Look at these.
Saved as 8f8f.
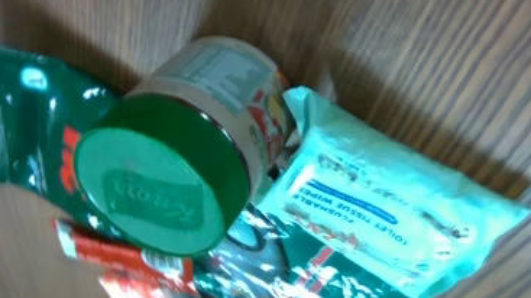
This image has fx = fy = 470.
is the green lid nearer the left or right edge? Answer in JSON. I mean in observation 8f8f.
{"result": "left"}
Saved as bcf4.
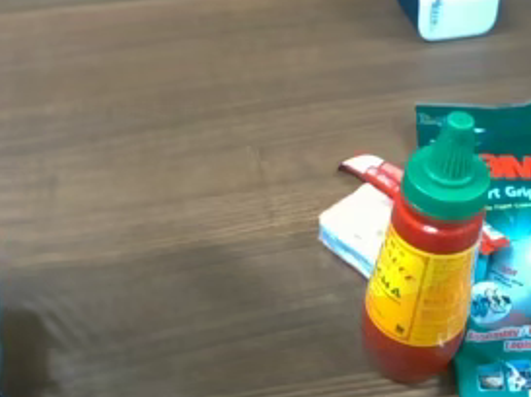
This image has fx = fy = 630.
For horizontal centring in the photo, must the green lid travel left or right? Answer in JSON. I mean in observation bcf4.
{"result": "left"}
